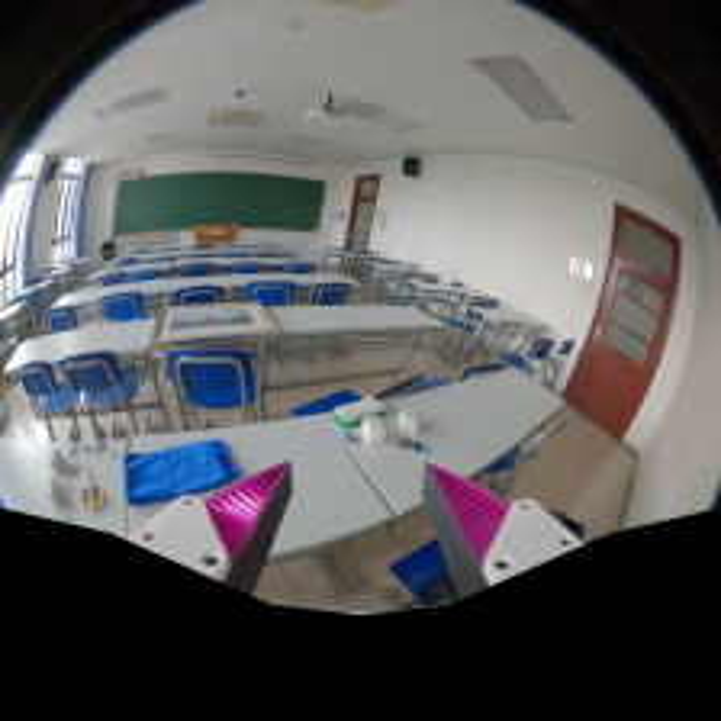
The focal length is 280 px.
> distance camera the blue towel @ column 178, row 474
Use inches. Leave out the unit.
20.1
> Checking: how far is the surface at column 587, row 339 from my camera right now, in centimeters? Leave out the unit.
289.7
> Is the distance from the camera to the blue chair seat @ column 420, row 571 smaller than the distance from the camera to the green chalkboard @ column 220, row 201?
yes
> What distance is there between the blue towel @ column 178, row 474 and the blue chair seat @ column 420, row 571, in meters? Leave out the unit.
0.800
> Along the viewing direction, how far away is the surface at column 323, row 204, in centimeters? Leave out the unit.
683.1
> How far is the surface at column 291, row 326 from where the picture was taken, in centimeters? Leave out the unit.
143.2
